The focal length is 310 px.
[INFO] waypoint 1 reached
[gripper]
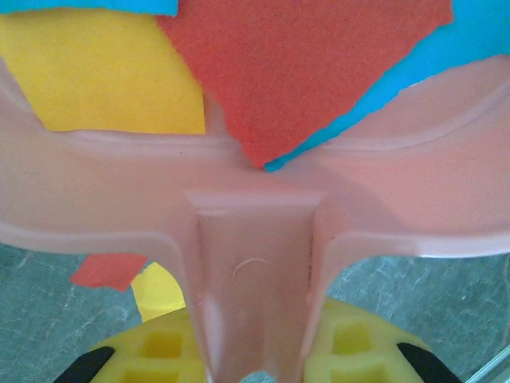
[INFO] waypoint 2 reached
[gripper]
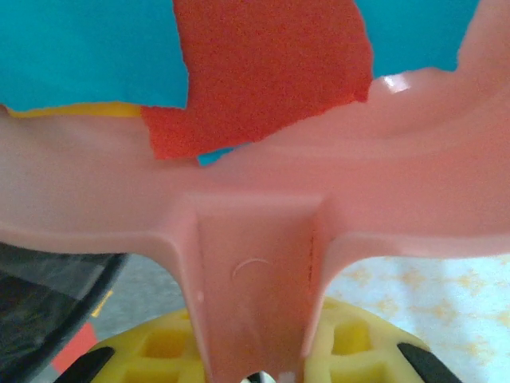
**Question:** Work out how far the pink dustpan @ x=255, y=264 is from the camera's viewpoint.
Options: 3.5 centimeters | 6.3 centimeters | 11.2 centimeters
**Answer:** 6.3 centimeters

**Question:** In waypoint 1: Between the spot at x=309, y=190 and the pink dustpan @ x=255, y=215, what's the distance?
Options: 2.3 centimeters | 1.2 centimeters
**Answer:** 1.2 centimeters

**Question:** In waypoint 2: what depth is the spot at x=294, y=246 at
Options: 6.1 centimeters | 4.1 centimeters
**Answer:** 6.1 centimeters

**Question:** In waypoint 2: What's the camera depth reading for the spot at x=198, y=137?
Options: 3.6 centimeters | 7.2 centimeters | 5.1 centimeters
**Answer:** 7.2 centimeters

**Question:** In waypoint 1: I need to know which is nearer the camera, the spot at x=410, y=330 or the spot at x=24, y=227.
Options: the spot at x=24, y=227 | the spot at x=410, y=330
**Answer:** the spot at x=24, y=227

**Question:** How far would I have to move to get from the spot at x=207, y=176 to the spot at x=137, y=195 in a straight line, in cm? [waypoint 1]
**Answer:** 1.5 centimeters.

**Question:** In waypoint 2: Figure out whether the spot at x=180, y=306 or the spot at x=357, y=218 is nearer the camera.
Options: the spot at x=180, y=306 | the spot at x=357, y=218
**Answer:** the spot at x=357, y=218

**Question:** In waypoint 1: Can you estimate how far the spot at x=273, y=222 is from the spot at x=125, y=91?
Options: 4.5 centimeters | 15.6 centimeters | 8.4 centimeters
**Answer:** 4.5 centimeters

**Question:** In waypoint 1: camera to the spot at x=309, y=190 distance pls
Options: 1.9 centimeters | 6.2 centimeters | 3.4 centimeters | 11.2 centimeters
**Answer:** 6.2 centimeters

